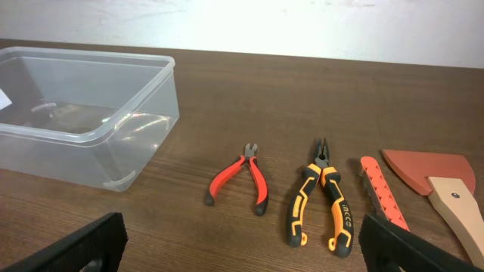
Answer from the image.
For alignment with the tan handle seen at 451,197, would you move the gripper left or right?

right

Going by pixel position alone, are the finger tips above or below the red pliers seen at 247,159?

below

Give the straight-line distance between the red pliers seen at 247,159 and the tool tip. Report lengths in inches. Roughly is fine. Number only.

9

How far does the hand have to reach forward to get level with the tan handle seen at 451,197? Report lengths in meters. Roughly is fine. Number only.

0.13

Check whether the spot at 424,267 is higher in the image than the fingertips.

no

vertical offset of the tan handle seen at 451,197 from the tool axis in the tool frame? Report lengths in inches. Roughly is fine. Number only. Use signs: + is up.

-4

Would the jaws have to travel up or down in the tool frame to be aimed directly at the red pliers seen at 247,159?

down

